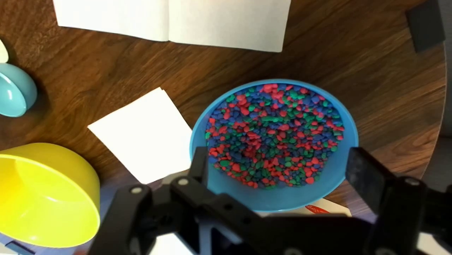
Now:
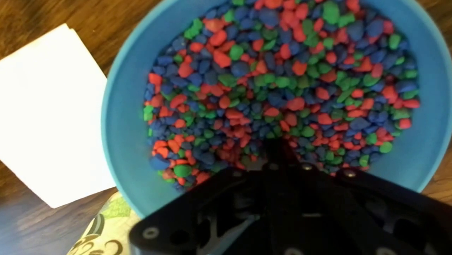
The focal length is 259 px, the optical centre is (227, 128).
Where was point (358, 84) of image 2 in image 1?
[314, 119]
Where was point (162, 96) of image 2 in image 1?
[215, 127]
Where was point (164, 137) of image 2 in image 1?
[214, 145]
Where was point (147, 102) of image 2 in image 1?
[207, 130]
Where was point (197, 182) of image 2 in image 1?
[232, 168]
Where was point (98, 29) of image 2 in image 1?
[176, 89]
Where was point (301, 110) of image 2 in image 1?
[287, 130]
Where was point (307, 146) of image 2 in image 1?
[293, 147]
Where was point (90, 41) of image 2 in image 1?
[172, 94]
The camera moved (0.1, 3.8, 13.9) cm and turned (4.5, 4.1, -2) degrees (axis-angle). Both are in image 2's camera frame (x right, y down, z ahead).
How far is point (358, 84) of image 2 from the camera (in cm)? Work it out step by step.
In image 1: (314, 119)
Lens distortion: small
Without the rotation = (314, 119) rotated by (-4.5, -4.1, 2) degrees = (294, 142)
Parallax in x = 294 - 358 = -64 px
Pixels from centre = 294 - 227 = 67 px
Depth = (focal length * move right - pixels from centre * move ahead) / parallax = (259 * 0.1 - 67 * 13.9) / (-64) = (25.9 - 931.3) / (-64) = -905.4 / (-64) = 14.1 cm
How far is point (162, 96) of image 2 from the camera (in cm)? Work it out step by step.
In image 1: (215, 127)
Lens distortion: small
Without the rotation = (215, 127) rotated by (-4.5, -4.1, 2) degrees = (196, 147)
Parallax in y = 147 - 96 = 51 px
Pixels from centre = 147 - 128 = 19 px
Depth = (focal length * move down - pixels from centre * move ahead) / parallax = (259 * 3.8 - 19 * 13.9) / 51 = (984.2 - 264.1) / 51 = 720.1 / 51 = 14.1 cm
